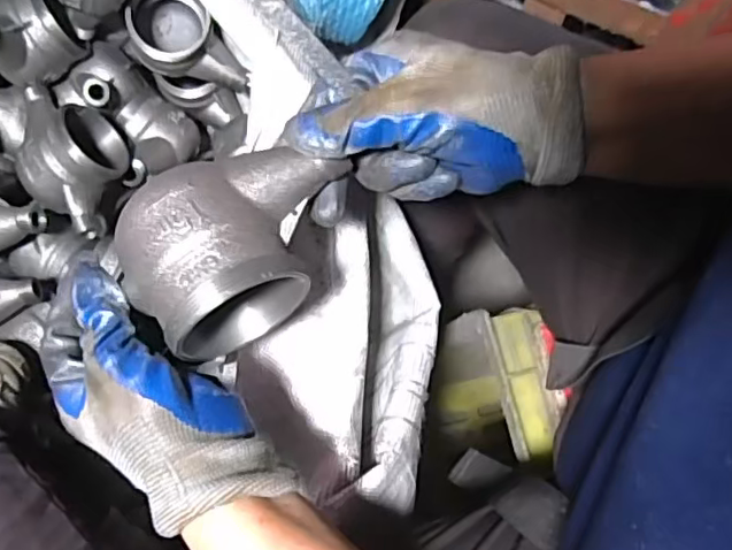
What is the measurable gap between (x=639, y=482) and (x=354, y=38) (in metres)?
0.404

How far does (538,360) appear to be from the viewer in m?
0.506

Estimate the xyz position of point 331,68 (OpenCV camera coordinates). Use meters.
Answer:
(-0.018, -0.100, 0.334)

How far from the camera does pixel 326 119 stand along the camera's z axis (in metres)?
0.322

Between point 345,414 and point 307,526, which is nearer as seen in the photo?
point 307,526

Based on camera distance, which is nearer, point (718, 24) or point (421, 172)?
point (421, 172)

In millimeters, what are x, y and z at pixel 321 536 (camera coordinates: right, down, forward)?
(-21, 118, 292)

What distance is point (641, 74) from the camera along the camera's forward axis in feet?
1.067

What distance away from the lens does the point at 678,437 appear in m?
0.234

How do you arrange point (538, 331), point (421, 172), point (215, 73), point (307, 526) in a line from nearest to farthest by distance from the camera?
point (307, 526)
point (421, 172)
point (538, 331)
point (215, 73)

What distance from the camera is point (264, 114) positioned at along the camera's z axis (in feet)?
1.599

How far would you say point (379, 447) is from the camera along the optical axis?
415 mm

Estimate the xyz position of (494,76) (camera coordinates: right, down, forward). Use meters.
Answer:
(0.057, -0.088, 0.316)

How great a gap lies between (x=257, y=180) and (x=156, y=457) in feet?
0.457

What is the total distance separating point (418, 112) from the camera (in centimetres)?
31.3

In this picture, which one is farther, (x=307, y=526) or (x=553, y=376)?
(x=553, y=376)

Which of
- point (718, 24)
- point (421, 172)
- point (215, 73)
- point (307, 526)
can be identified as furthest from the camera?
point (215, 73)

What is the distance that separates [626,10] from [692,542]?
51.3 centimetres

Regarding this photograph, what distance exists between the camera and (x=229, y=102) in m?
0.730

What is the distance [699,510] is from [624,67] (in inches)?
8.07

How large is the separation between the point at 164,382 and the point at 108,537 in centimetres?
16.1

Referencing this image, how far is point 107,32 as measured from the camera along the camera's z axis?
0.683 meters

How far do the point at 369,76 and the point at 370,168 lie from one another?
4.5 cm
